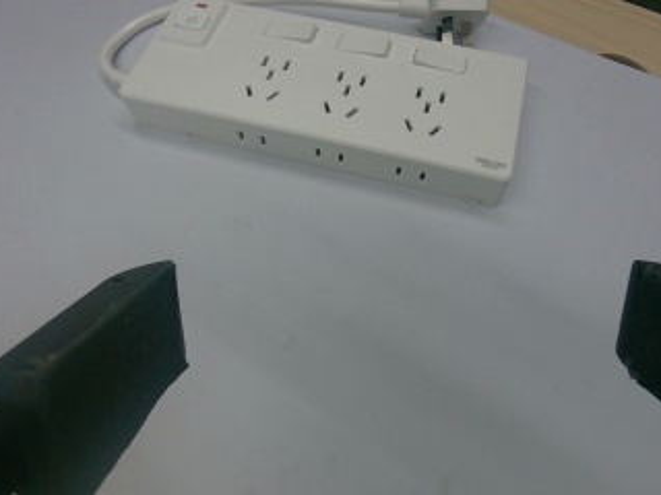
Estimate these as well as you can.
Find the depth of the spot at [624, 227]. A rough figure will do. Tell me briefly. About 221 millimeters.
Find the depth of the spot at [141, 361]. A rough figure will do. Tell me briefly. About 78 millimeters.
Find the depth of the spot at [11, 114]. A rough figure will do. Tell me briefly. About 281 millimeters.
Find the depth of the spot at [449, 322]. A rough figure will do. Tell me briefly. About 206 millimeters.
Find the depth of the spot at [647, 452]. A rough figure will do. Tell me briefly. About 178 millimeters.
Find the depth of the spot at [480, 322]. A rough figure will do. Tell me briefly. About 205 millimeters.
